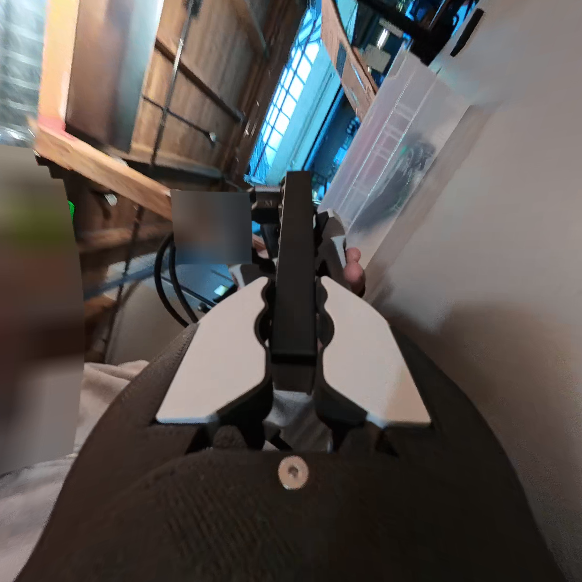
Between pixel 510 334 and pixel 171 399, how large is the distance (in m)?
0.137

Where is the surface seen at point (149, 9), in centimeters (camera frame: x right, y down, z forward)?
(-94.7, -188.9, 177.2)

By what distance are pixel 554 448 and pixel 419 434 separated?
58 millimetres

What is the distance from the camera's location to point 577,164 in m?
0.123

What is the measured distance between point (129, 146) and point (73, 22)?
767 millimetres

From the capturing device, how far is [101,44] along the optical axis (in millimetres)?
1864

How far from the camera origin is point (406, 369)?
0.077m

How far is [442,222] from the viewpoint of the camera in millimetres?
226

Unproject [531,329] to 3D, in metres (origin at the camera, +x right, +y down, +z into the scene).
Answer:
(0.100, 0.016, 0.104)

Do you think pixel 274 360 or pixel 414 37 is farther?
pixel 414 37

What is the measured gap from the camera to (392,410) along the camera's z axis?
6.6 cm

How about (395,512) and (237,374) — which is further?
(237,374)

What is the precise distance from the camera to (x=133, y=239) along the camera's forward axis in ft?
12.628

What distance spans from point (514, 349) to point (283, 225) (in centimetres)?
12.9

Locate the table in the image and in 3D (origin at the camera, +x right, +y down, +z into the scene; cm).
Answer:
(520, 287), at (10.8, -0.2, 11.9)

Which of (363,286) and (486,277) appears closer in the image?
(486,277)

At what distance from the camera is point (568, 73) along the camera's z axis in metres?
0.162

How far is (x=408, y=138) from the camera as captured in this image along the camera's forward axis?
31.4cm
